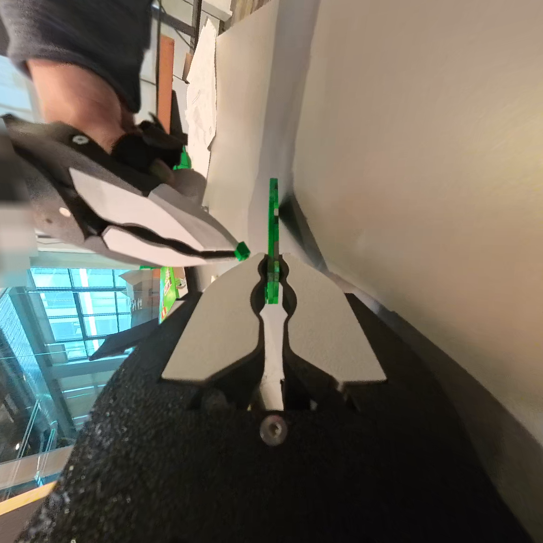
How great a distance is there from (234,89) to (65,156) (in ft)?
0.970

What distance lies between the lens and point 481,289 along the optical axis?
0.250 feet

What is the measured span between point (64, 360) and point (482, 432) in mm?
6431

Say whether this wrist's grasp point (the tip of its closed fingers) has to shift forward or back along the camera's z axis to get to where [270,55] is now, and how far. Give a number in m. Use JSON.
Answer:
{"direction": "forward", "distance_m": 0.079}

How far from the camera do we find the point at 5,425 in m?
3.633

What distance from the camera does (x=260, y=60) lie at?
0.799ft

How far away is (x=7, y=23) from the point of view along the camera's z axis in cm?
13.5

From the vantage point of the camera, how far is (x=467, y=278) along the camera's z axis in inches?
3.13

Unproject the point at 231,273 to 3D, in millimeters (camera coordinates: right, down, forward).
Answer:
(-19, 1, 107)

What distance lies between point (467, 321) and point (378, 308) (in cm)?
3.5

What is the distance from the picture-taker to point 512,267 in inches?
2.74

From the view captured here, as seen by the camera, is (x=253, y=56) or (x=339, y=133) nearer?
(x=339, y=133)

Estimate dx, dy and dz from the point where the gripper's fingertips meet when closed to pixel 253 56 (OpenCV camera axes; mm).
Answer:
(-21, -237, 117)

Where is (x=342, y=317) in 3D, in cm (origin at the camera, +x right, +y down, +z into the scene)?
(2.6, 1.7, 8.4)

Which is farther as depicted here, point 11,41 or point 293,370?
point 11,41

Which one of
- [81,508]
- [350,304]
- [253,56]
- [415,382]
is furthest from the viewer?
[253,56]

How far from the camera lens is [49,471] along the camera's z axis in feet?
9.910

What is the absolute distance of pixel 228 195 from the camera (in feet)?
1.108

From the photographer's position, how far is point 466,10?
81 millimetres

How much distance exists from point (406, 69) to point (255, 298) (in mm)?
121

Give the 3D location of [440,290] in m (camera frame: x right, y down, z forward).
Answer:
(0.064, 0.007, 0.087)

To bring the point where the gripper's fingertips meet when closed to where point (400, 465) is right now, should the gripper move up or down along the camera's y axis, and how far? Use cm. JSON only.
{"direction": "down", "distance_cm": 4.7}

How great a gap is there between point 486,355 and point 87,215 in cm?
21.4

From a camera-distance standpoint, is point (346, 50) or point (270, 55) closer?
point (346, 50)

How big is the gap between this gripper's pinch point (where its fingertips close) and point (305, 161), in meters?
0.079

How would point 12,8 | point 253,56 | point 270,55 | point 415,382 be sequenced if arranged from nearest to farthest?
point 415,382 → point 12,8 → point 270,55 → point 253,56

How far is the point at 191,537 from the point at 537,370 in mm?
94
